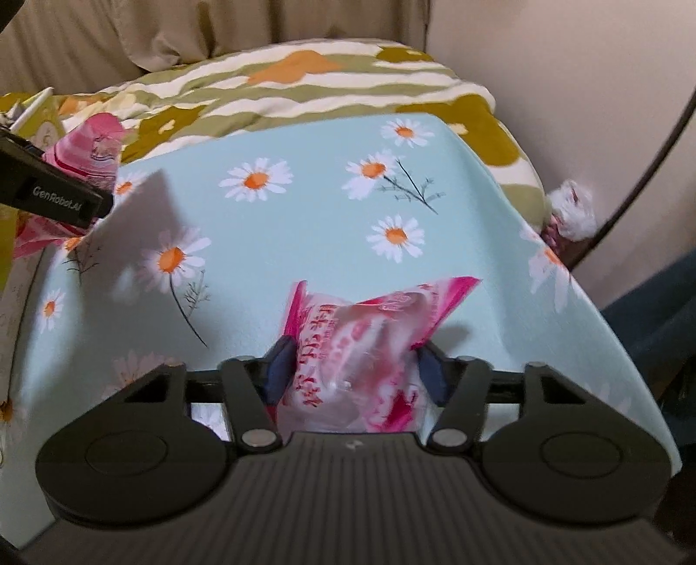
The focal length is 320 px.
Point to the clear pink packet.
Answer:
(366, 343)

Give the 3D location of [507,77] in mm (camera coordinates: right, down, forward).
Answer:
(465, -580, 769)

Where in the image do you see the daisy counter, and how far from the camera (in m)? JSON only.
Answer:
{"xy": [305, 217], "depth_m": 0.230}

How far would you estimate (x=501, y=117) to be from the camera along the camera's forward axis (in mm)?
872

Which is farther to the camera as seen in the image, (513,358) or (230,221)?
(230,221)

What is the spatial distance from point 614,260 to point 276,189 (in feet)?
2.45

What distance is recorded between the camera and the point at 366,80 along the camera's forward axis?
757 mm

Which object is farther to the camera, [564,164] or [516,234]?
[564,164]

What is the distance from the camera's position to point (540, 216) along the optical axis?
543 mm

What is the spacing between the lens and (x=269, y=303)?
0.19 m

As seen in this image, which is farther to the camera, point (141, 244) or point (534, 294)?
point (141, 244)

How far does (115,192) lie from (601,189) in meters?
0.88

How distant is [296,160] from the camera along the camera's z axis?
0.27 meters

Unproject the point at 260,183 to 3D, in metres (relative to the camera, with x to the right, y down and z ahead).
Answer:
(-0.076, -0.071, 0.253)

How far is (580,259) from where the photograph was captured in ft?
1.71

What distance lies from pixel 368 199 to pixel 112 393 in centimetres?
22.7

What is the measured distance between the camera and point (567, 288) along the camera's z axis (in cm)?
14.1

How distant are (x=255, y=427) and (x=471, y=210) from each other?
0.21 meters

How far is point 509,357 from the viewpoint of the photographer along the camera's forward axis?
0.539ft
